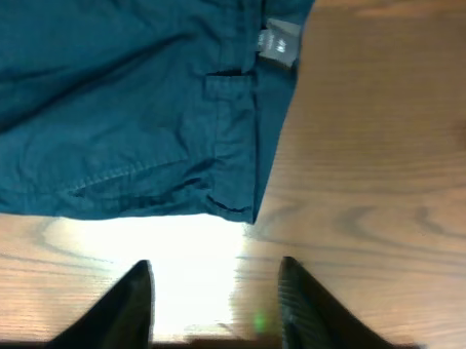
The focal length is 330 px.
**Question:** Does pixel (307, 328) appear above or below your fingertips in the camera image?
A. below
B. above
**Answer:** A

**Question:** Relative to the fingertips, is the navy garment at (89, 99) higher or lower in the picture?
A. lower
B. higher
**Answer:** B

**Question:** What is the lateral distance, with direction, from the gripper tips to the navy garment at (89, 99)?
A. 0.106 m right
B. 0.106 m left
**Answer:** B

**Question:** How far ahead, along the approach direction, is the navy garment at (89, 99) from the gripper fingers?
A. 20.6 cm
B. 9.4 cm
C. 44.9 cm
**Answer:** A

